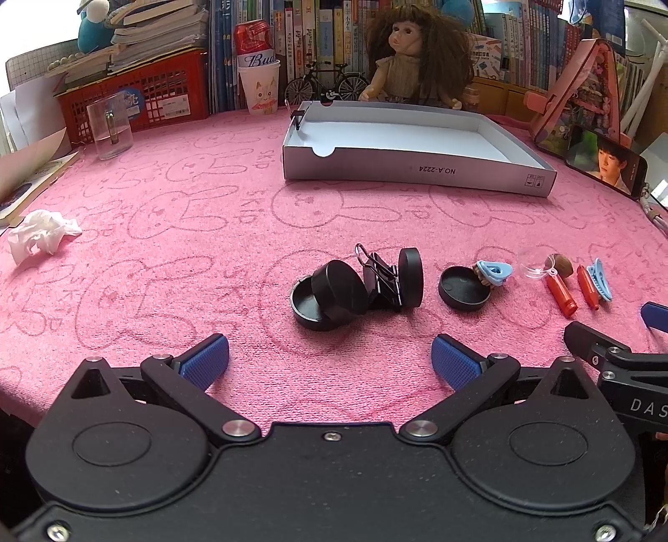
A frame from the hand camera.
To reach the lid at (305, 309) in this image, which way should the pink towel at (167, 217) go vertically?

down

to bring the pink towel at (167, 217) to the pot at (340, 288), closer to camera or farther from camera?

closer

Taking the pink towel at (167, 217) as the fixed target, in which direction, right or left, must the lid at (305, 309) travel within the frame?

left

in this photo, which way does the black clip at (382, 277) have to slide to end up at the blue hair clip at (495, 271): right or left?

right

